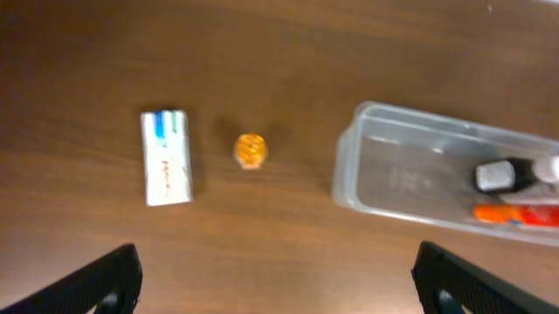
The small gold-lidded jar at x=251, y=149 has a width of 1.7 inches.
